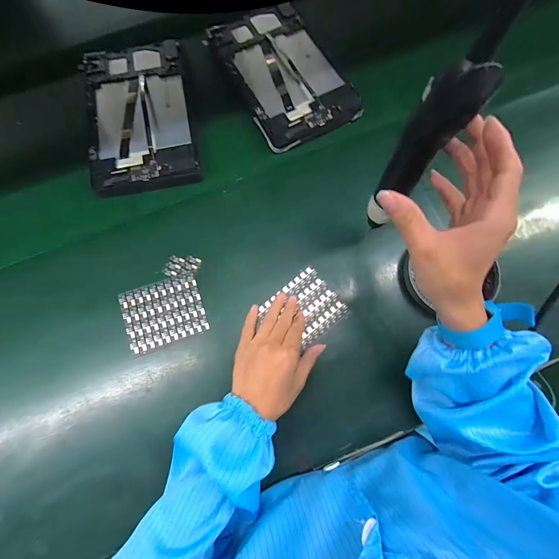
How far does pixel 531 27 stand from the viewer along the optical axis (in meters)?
0.622

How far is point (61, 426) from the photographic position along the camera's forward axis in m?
0.346

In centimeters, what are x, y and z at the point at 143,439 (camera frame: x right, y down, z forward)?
(-16.1, 19.0, 34.9)

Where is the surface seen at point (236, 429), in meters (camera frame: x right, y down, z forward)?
(-0.042, 0.146, 0.285)

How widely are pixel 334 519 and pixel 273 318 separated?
7.72 inches

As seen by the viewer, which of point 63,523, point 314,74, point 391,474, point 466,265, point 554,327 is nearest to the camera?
point 466,265

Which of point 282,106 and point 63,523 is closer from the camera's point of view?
point 63,523

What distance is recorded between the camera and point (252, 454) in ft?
0.924

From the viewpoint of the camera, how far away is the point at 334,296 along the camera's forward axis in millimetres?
382

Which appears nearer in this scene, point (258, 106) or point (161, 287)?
point (161, 287)

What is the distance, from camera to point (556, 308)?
0.370m

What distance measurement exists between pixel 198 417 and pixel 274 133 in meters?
0.377

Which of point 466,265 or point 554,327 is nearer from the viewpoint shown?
point 466,265

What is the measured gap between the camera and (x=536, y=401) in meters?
0.276

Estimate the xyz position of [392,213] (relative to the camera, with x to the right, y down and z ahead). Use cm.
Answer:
(8.9, -5.2, 23.0)

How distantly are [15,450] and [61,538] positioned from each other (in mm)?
110

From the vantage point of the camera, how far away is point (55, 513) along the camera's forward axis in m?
0.328

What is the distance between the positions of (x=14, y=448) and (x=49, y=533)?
0.102 meters

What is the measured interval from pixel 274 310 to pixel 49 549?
0.354 metres

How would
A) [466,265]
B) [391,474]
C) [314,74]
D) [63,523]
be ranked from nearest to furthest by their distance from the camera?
[466,265] → [391,474] → [63,523] → [314,74]

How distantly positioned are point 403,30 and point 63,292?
122.9cm

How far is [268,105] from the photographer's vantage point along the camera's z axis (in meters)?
0.428

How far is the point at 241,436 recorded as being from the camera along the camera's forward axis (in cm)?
28.4
